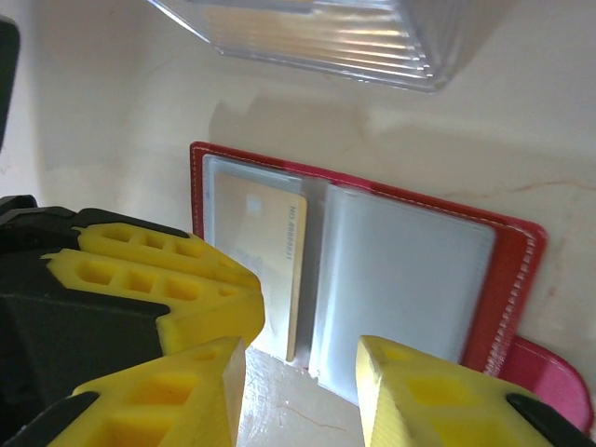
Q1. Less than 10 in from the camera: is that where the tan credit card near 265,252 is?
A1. Yes.

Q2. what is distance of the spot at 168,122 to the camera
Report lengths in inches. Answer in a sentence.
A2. The spot at 168,122 appears at a camera distance of 8.0 in.

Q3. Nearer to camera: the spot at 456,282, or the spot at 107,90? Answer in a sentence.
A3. Comparing how far the spot at 456,282 and the spot at 107,90 are from the camera, the nearer is the spot at 456,282.

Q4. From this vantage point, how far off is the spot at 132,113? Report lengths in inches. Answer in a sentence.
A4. The range from the camera to the spot at 132,113 is 8.7 in.

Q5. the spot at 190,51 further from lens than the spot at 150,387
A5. Yes.

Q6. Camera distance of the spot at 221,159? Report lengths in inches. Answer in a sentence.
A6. Seen from the camera, the spot at 221,159 lies at a depth of 6.8 in.

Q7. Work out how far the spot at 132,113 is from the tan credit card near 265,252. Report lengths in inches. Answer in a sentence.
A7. In the real scene, the spot at 132,113 and the tan credit card near 265,252 are separated by 5.0 in, point to point.

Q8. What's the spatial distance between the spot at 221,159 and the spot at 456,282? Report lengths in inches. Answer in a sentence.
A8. As the crow flies, the spot at 221,159 to the spot at 456,282 is 4.5 in.

